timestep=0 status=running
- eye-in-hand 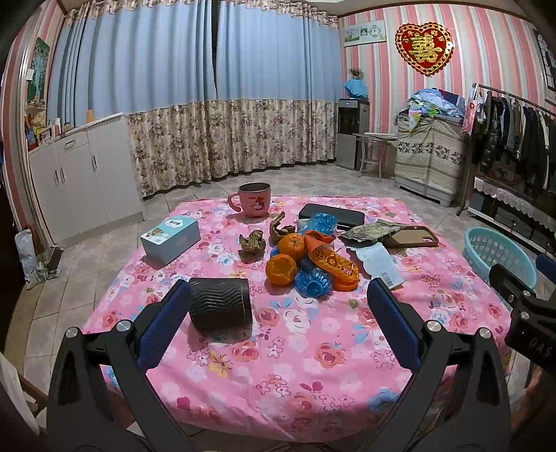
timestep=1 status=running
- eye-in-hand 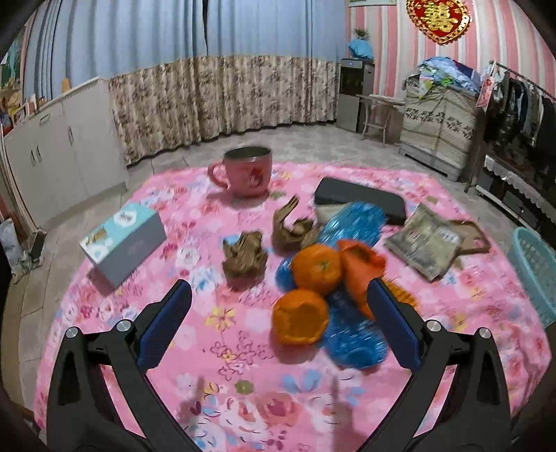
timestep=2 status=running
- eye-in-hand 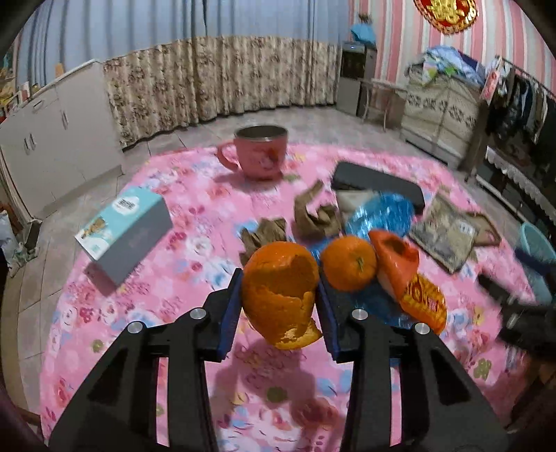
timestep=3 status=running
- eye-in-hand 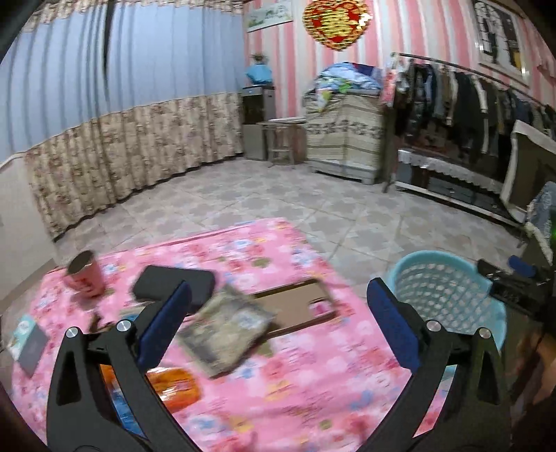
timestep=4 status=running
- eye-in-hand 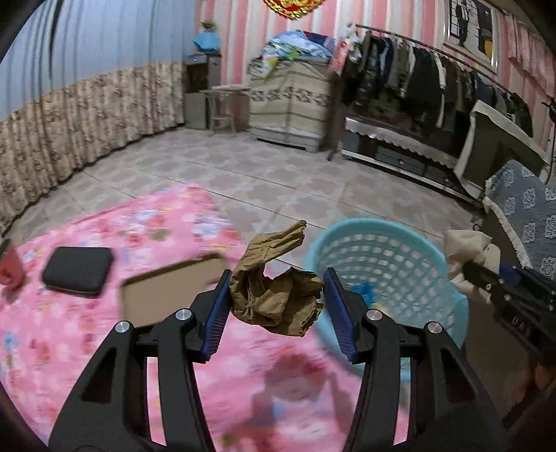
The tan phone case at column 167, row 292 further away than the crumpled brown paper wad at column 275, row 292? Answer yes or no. yes
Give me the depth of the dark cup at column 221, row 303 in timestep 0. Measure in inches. 8.7
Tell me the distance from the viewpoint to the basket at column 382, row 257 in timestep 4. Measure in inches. 13.7
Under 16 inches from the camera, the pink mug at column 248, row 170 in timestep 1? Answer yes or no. yes
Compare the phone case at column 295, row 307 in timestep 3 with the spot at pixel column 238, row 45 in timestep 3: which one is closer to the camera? phone case at column 295, row 307 in timestep 3
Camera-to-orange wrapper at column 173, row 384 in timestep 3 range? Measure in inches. 6.8
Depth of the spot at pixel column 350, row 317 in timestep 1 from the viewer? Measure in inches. 6.2
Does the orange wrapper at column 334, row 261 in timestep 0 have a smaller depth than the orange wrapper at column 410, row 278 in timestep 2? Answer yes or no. no
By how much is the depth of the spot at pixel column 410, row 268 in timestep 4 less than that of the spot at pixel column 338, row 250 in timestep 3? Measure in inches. 32.2
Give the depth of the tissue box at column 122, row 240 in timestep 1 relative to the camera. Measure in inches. 7.9
